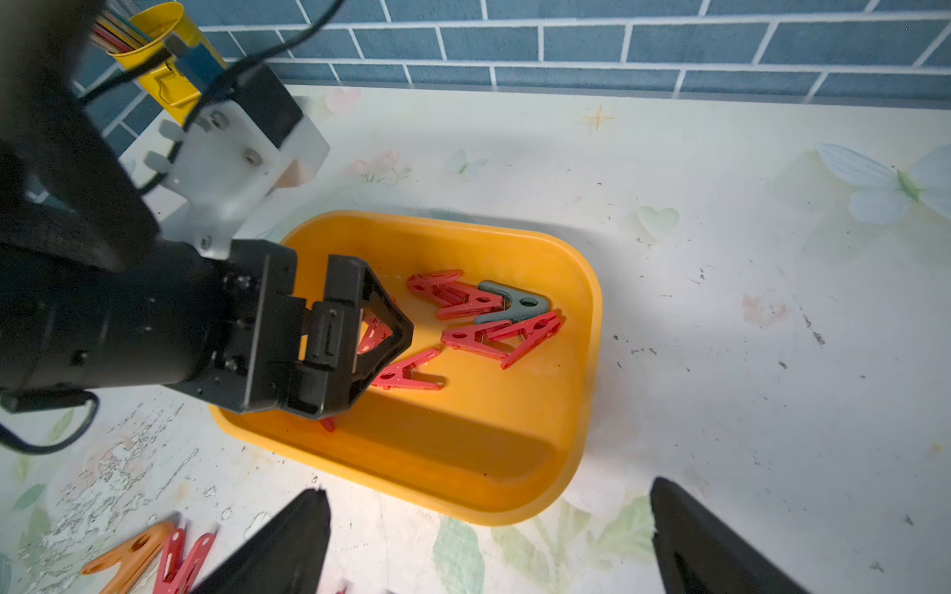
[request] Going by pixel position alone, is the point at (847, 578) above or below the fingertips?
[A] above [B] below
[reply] [B]
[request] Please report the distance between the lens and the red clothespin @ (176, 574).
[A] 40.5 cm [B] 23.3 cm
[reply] [B]
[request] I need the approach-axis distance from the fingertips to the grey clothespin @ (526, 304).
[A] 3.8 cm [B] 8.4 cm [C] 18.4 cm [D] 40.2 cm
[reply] [C]
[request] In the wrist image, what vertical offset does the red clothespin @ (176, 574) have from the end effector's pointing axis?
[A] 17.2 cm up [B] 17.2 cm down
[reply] [B]
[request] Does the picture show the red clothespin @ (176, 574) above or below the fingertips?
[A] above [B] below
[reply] [B]
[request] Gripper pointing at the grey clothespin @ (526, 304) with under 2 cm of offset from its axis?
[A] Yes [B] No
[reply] [B]
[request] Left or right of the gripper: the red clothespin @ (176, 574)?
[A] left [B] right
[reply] [A]
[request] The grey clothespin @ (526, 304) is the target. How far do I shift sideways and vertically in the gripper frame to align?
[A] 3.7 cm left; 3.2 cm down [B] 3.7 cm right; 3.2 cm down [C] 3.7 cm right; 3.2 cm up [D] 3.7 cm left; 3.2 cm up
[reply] [B]
